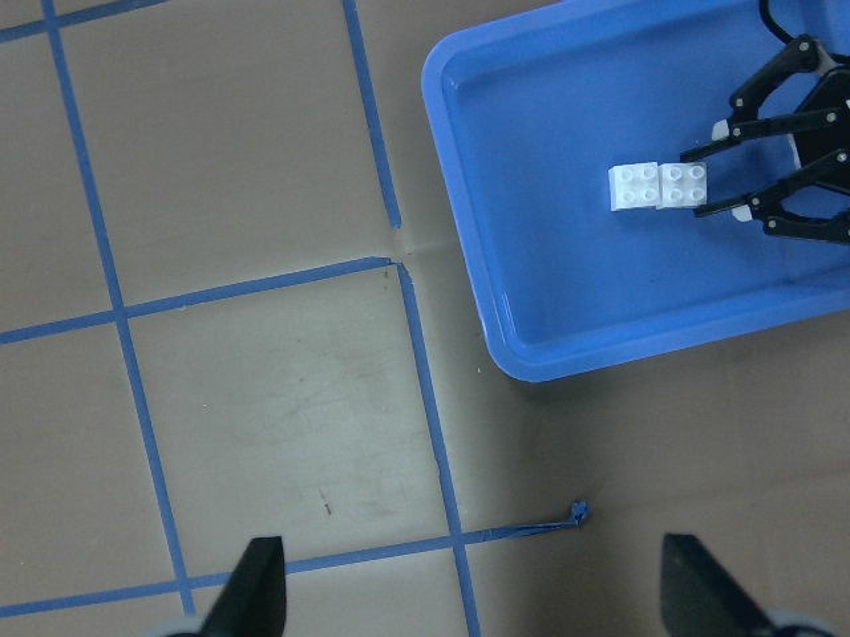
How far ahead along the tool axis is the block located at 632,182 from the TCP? 32.0 centimeters
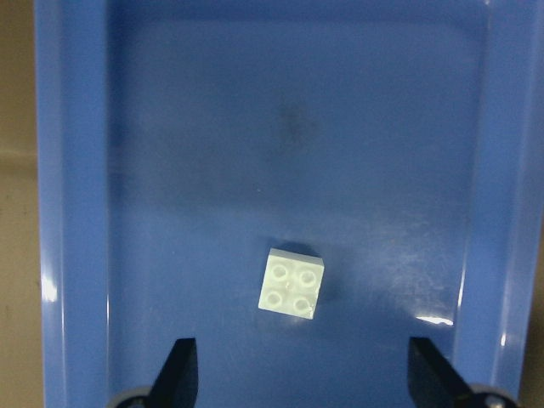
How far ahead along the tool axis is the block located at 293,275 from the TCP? 6.7 centimeters
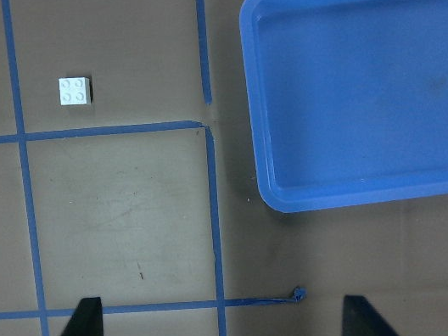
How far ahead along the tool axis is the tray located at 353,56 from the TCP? 34.1 centimeters
